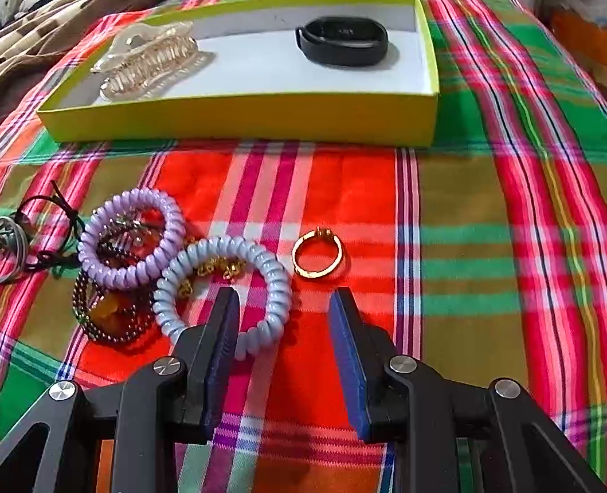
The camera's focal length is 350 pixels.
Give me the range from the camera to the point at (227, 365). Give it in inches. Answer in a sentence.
The point at (227, 365) lies at roughly 3.7 inches from the camera.

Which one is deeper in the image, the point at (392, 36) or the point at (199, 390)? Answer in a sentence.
Of the point at (199, 390) and the point at (392, 36), the more distant from the viewpoint is the point at (392, 36).

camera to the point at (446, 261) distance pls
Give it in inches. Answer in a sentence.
From where the picture was taken, the point at (446, 261) is about 5.4 inches away.

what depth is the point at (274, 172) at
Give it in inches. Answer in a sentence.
The z-distance from the camera to the point at (274, 172) is 6.8 inches.

